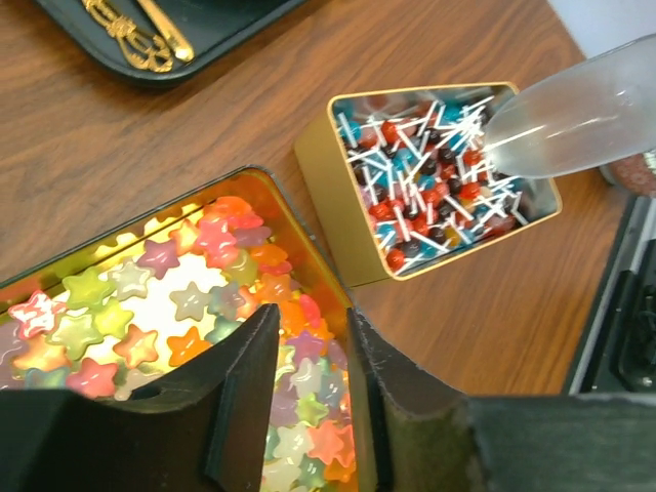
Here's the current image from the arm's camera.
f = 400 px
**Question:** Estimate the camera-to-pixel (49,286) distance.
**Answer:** 182mm

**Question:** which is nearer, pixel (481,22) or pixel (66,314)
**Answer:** pixel (66,314)

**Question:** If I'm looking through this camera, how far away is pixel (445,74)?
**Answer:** 366mm

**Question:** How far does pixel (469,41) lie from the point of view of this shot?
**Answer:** 397mm

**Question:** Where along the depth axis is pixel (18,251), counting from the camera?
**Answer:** 186mm

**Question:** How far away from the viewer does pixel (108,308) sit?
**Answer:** 191mm

